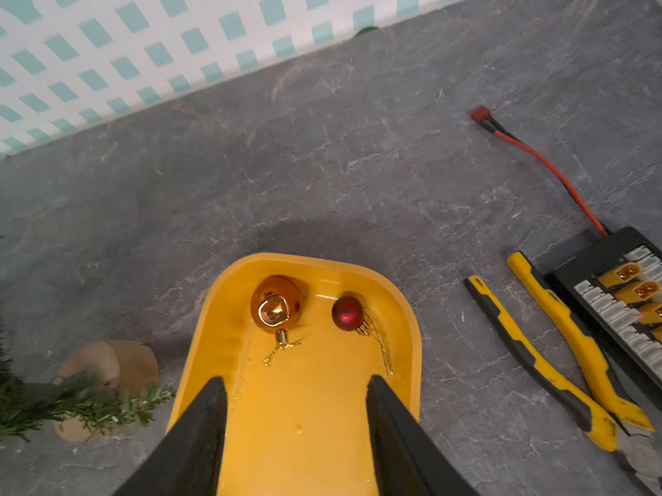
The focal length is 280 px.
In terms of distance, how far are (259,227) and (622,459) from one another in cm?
32.2

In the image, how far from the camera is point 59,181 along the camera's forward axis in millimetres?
388

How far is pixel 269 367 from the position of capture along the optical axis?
253mm

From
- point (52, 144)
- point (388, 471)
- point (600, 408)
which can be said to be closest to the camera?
point (388, 471)

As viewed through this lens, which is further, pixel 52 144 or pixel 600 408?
pixel 52 144

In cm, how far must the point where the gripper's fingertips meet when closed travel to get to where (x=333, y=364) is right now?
15.9

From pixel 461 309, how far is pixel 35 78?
2.137ft

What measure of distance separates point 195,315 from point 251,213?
0.395 ft

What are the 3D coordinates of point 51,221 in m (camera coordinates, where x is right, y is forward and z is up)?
(-0.415, 0.363, 0.036)

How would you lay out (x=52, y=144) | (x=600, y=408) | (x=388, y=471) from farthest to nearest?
(x=52, y=144)
(x=600, y=408)
(x=388, y=471)

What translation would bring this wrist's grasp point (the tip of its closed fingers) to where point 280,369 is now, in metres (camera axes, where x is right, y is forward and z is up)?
(-0.037, 0.156, -0.055)

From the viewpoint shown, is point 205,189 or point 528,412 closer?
point 528,412

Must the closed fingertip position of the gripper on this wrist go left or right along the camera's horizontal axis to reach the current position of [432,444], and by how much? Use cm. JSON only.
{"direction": "right", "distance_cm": 3.2}

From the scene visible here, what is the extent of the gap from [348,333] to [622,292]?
19.8 centimetres

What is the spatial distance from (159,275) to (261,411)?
18.6 centimetres

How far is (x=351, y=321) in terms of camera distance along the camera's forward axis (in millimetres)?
235

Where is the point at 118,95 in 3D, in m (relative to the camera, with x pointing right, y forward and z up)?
(-0.359, 0.423, 0.240)

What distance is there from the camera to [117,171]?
0.371m

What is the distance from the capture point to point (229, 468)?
0.231 meters

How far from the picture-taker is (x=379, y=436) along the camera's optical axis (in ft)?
0.258

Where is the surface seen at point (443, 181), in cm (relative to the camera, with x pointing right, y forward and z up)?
(10.9, 29.1, 6.3)

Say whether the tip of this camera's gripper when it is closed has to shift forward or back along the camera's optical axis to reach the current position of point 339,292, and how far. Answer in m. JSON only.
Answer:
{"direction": "forward", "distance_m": 0.153}

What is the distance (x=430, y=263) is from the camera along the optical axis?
26.7 centimetres

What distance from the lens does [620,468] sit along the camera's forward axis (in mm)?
209

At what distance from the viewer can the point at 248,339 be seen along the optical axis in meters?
0.262

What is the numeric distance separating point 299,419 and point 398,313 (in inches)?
4.84

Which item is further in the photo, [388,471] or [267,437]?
[267,437]
